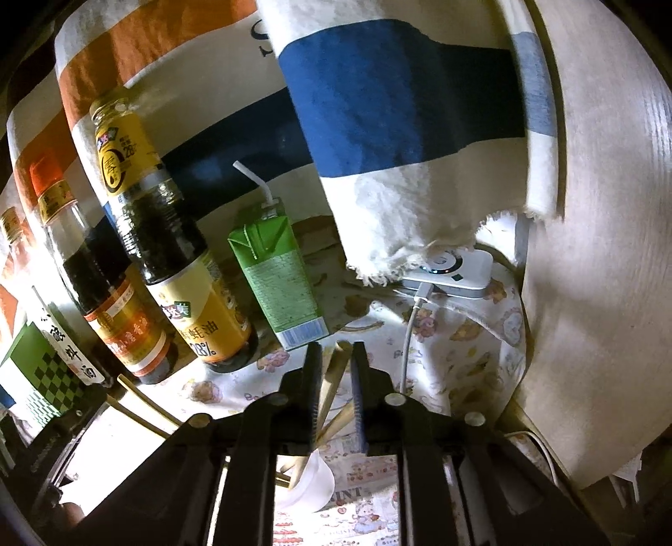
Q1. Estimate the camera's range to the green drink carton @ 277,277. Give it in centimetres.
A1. 17.4 cm

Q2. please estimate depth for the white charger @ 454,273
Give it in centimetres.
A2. 20.8 cm

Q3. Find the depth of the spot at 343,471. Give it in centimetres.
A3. 23.3 cm

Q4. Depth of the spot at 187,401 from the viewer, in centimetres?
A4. 19.2 cm

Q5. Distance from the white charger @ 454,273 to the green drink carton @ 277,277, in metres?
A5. 0.146 m

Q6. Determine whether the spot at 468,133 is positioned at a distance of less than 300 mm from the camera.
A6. yes

